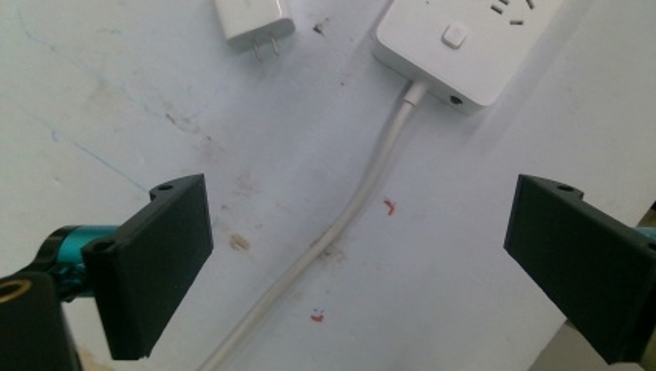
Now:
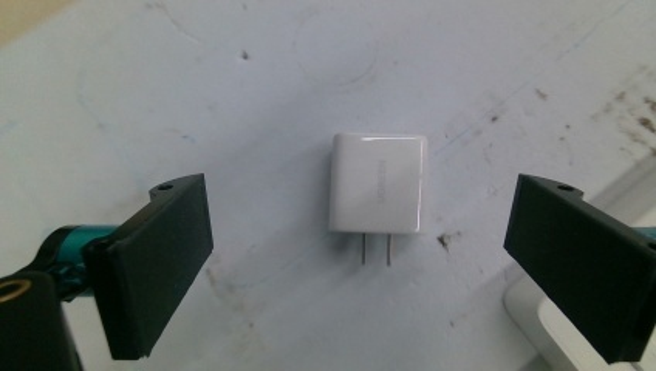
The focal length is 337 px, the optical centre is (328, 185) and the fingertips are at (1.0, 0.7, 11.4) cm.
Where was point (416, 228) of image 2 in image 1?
[280, 13]
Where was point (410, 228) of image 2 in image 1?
[277, 17]
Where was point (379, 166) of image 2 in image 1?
out of view
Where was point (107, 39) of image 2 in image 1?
out of view
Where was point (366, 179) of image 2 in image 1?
out of view
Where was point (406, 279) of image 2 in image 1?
[300, 65]
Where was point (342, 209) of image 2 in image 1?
[225, 16]
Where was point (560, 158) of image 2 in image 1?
out of view
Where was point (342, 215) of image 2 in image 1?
[226, 21]
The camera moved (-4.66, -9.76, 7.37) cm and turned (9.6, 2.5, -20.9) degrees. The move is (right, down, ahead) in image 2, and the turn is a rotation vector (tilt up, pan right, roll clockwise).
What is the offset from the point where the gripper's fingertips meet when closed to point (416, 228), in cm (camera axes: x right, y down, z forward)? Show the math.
Match in image 1: (280, 13)
Lens distortion: small
With the camera's turn undone = (280, 13) rotated by (-9.6, -2.5, 20.9) degrees = (320, 70)
Disparity in y = 70 - 228 = -158 px
Pixels from centre = 70 - 185 = -115 px
Depth = (focal length · move down - pixels from centre · move ahead) / disparity = (337 · (-9.76) - (-115) · 7.37) / (-158) = (-3289.12 - (-847.55)) / (-158) = -2441.57 / (-158) = 15.5 cm
Right of the camera = (x - centre x) · depth / focal length = (416 - 328) · 15.5 / 337 = 4.0 cm
Down from the camera = (y - centre y) · depth / focal length = (228 - 185) · 15.5 / 337 = 2.0 cm
Offset = (right, down, depth) - fingertips = (4.0, 2.0, 15.5) - (1.0, 0.7, 11.4) = (3.0, 1.3, 4.1) cm
Would closing now pinch that exact spot? no
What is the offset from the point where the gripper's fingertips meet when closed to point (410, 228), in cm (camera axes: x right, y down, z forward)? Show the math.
Match in image 1: (277, 17)
Lens distortion: small
With the camera's turn undone = (277, 17) rotated by (-9.6, -2.5, 20.9) degrees = (316, 72)
Disparity in y = 72 - 228 = -156 px
Pixels from centre = 72 - 185 = -113 px
Depth = (focal length · move down - pixels from centre · move ahead) / disparity = (337 · (-9.76) - (-113) · 7.37) / (-156) = (-3289.12 - (-832.81)) / (-156) = -2456.31 / (-156) = 15.7 cm
Right of the camera = (x - centre x) · depth / focal length = (410 - 328) · 15.7 / 337 = 3.8 cm
Down from the camera = (y - centre y) · depth / focal length = (228 - 185) · 15.7 / 337 = 2.0 cm
Offset = (right, down, depth) - fingertips = (3.8, 2.0, 15.7) - (1.0, 0.7, 11.4) = (2.8, 1.3, 4.3) cm
Would closing now pinch that exact spot? no
